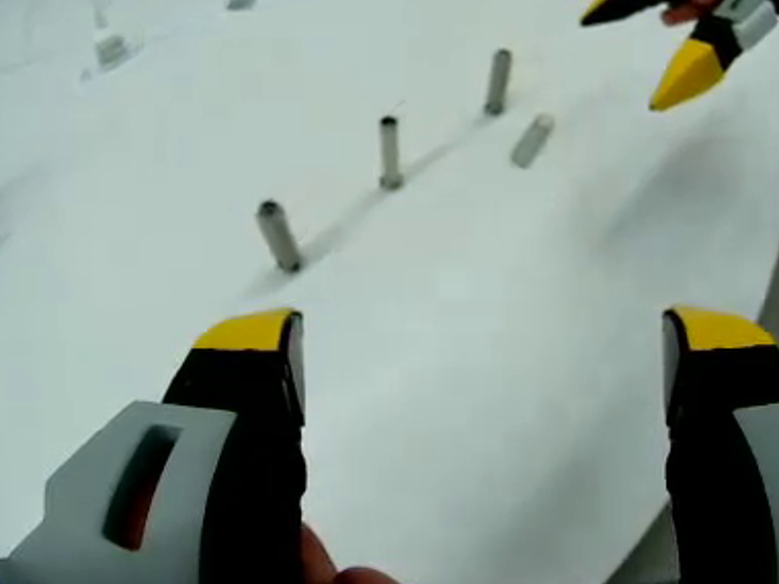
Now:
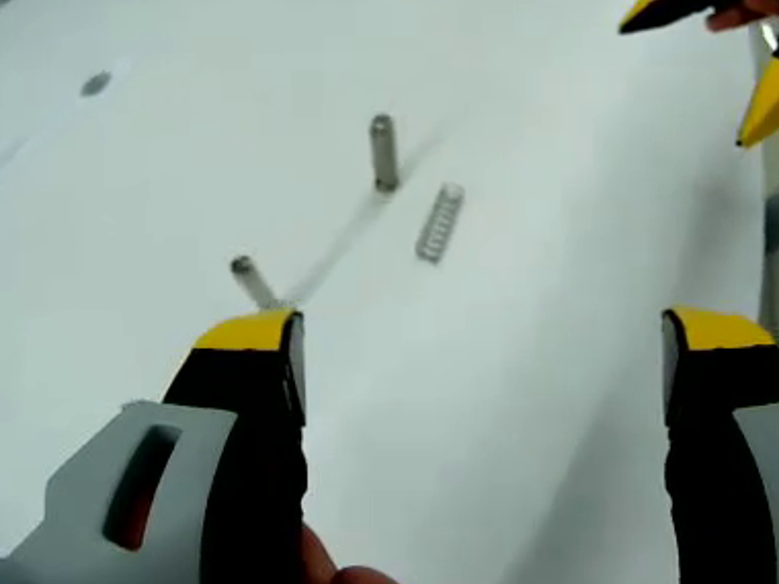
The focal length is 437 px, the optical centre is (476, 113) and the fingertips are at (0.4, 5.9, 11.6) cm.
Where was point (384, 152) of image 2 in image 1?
[501, 76]
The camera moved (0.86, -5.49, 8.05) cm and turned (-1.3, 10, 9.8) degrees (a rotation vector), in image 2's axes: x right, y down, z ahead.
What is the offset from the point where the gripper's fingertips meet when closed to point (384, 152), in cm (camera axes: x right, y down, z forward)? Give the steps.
Match in image 1: (501, 76)
Lens distortion: small
Corrected for the turn = (501, 76) rotated by (1.3, -10, -9.8) degrees = (417, 69)
Shift in y = 69 - 152 = -83 px
Pixels from centre = 69 - 113 = -44 px
Depth = (focal length × move down - pixels from centre × move ahead) / shift = (437 × (-5.49) - (-44) × 8.05) / (-83) = (-2399.13 - (-354.2)) / (-83) = -2044.93 / (-83) = 24.6 cm
Right of the camera = (x - centre x) × depth / focal length = (384 - 476) × 24.6 / 437 = -5.2 cm
Down from the camera = (y - centre y) × depth / focal length = (152 - 113) × 24.6 / 437 = 2.2 cm
Offset = (right, down, depth) - fingertips = (-5.2, 2.2, 24.6) - (0.4, 5.9, 11.6) = (-5.6, -3.7, 13.0) cm
Between the fingers? no
